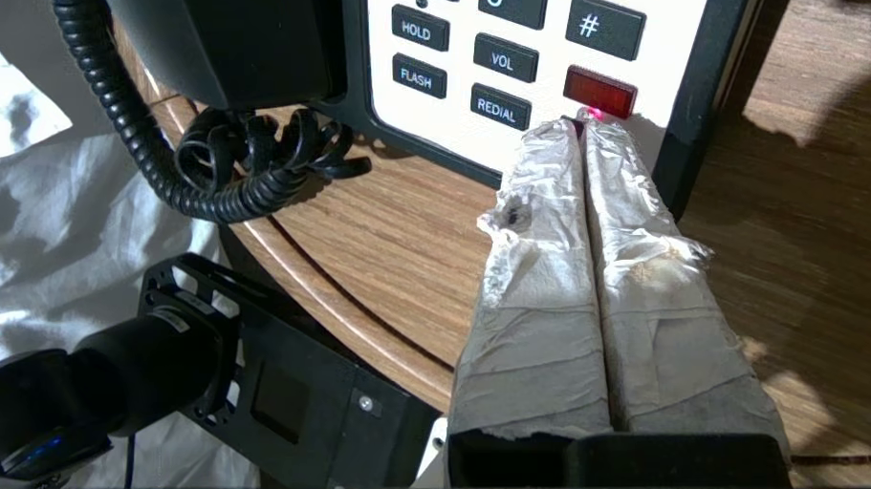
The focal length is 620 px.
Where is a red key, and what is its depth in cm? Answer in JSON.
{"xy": [599, 92], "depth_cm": 12.4}
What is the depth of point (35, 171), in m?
0.536
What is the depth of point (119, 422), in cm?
43.6
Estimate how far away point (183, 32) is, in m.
0.130
